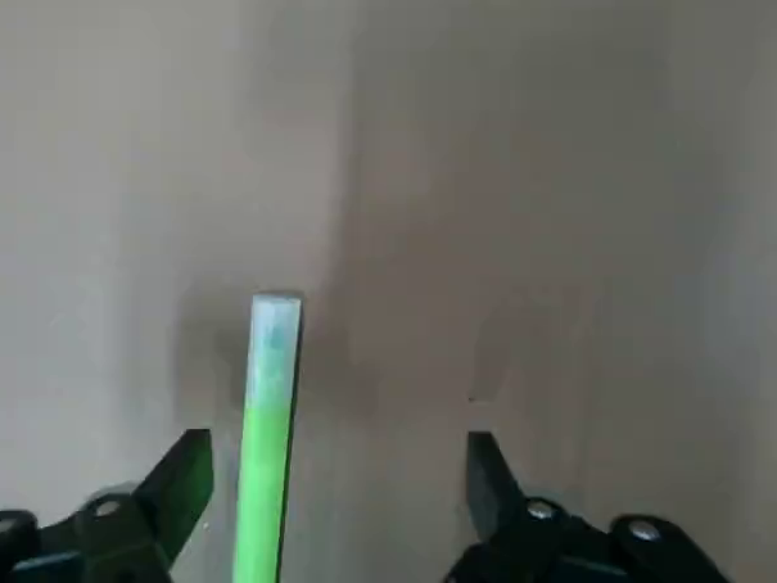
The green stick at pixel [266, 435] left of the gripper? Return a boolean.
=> true
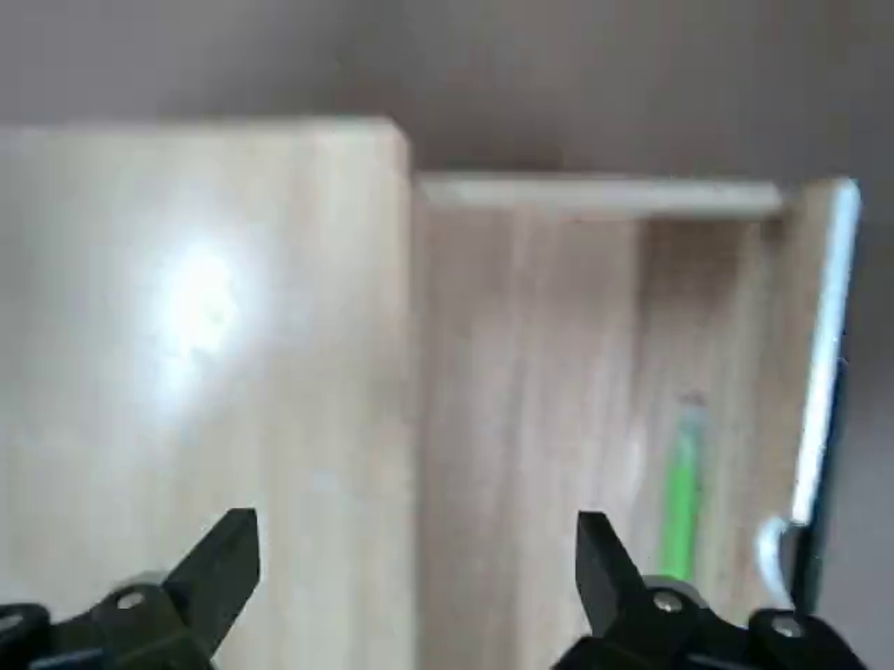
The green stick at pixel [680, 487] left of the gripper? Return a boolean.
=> false
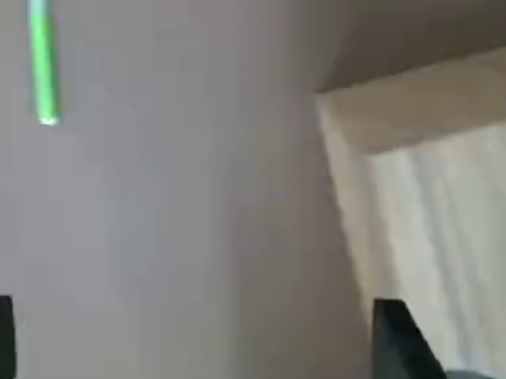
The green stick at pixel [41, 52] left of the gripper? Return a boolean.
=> true
